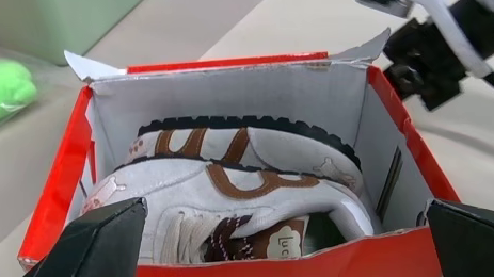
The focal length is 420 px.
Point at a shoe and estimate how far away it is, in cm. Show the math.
Location: (266, 143)
Opposite edges: (139, 130), (358, 162)
Span in pixels = √((358 - 139)² + (162 - 130)²) = 221 px
Real span ≈ 14.0 cm
Depth = focal length · real span / span in pixels = 420 · 14.0 / 221 = 26.6 cm
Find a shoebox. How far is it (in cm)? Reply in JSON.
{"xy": [361, 272], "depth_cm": 19.5}
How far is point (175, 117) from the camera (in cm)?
28.0
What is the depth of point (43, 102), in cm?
40.6
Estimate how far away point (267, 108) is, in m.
0.286
